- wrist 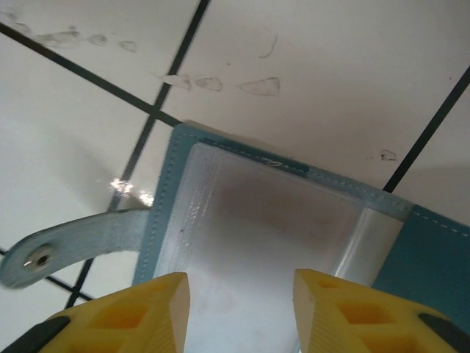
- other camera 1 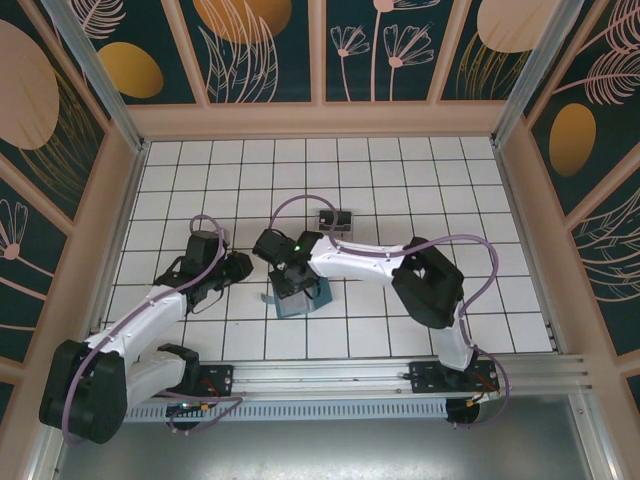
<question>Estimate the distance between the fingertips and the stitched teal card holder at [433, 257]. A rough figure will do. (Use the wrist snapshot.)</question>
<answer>8 centimeters</answer>
